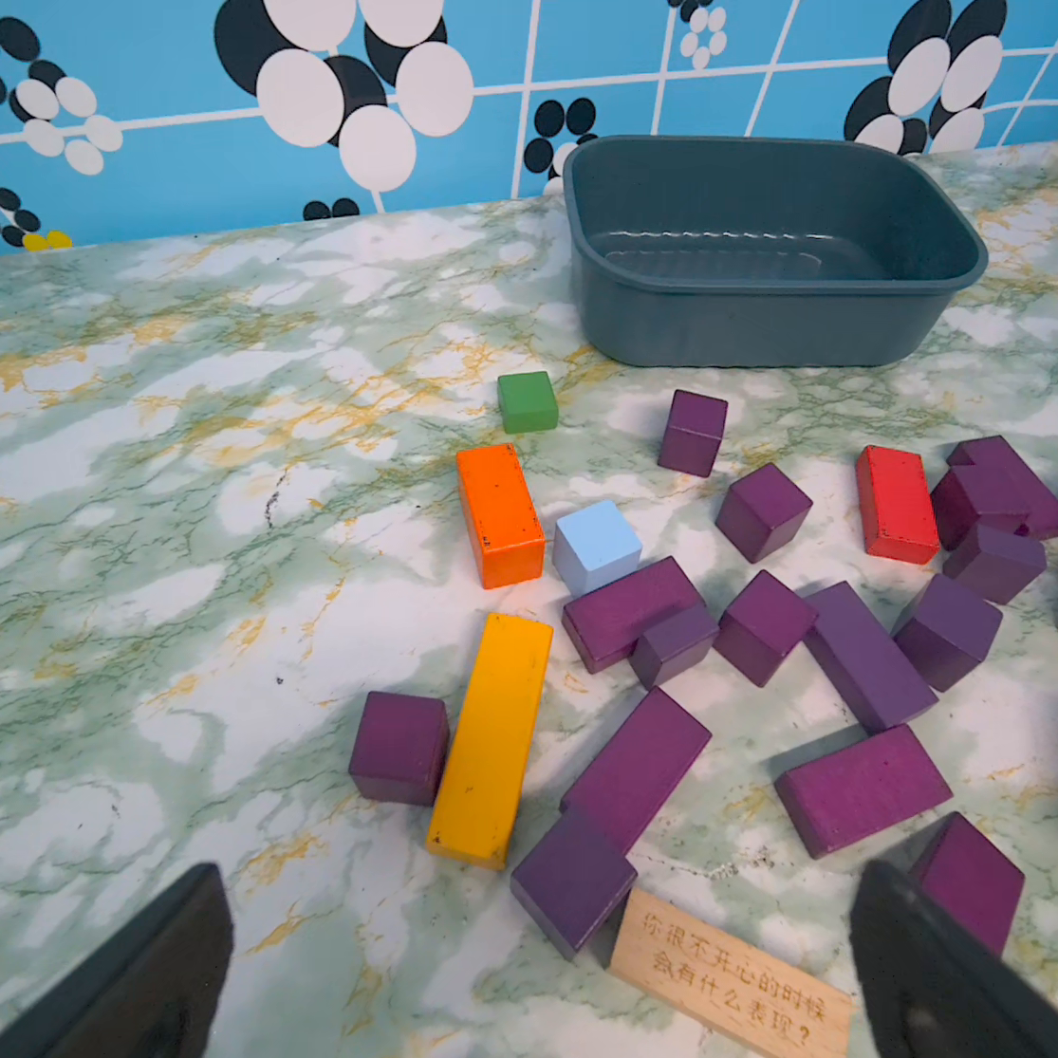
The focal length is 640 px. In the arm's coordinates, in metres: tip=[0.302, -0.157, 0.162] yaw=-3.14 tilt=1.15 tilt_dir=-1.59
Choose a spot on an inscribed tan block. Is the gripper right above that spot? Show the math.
Inscribed tan block: at (730, 985)
Going straight down, the gripper lands at: (502, 1000)
Error right in the picture ≈ 0.073 m
Error up in the picture ≈ 0.003 m
Picture right, in the arm's axes = (cos(yaw), sin(yaw)) = (cos(-3.14), sin(-3.14)) = (-1.000, -0.002)
Picture up, in the arm's axes = (-sin(yaw), cos(yaw)) = (0.002, -1.000)
Move = error right × picture right + error up × picture up = 0.073 × (-1.000, -0.002) + 0.003 × (0.002, -1.000) = (-0.073, -0.003) m
Target = tip + move = (0.302, -0.157) + (-0.073, -0.003) = (0.229, -0.160) m
Length of the move = √((-0.073)² + (-0.003)²) = 0.073 m
Lined up (within 0.02 m)? 0.073 ≥ 0.02, so no
